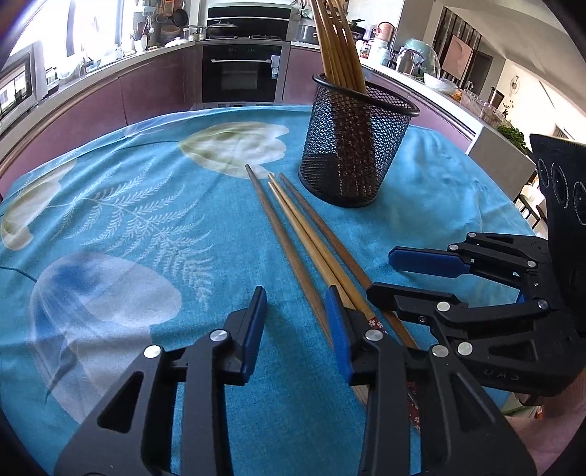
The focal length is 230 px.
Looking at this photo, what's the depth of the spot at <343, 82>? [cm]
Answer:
15.9 cm
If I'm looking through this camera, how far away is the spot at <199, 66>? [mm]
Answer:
1545 mm
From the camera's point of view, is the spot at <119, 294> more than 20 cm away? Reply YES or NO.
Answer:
NO
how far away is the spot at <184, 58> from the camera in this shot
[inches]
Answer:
51.6 in
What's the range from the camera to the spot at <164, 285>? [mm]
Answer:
122 mm
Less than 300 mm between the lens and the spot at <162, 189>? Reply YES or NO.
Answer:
YES
